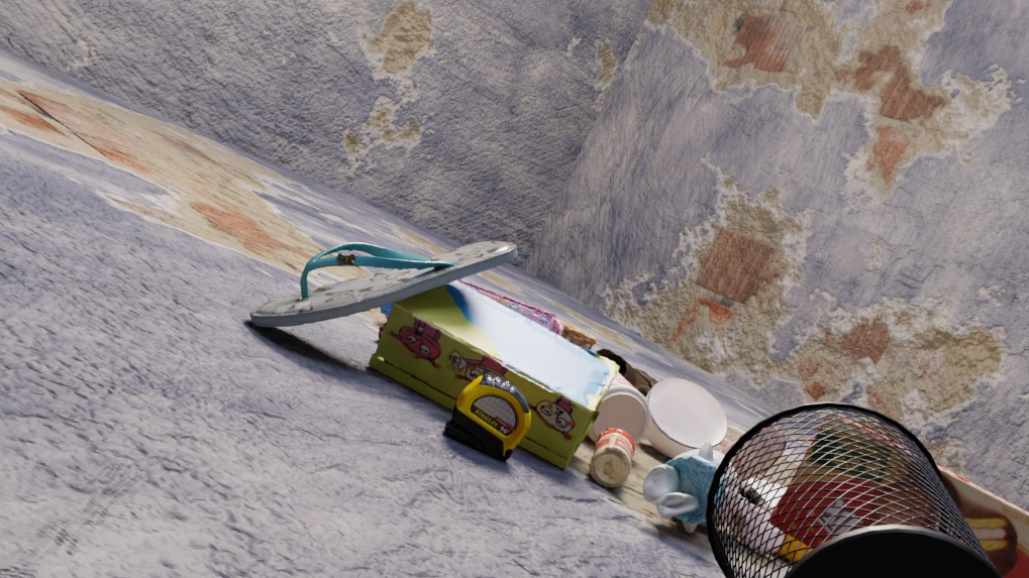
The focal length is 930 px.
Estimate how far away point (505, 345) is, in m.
0.880
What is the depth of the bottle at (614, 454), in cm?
93.2
